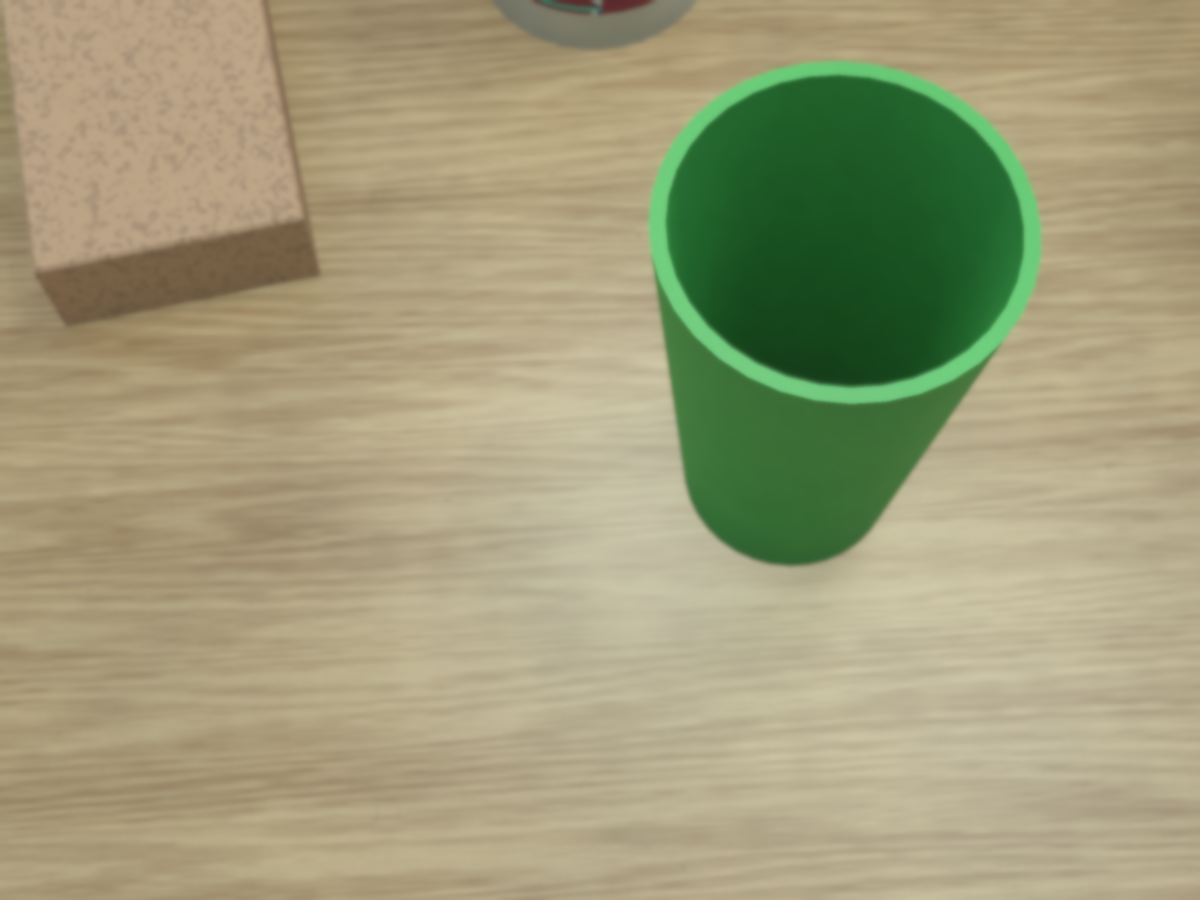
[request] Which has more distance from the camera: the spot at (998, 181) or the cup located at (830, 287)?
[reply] the cup located at (830, 287)
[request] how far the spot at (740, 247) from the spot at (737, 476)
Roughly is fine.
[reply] About 48 millimetres, straight-line.
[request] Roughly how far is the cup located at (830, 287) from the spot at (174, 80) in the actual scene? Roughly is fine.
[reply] Approximately 166 millimetres.
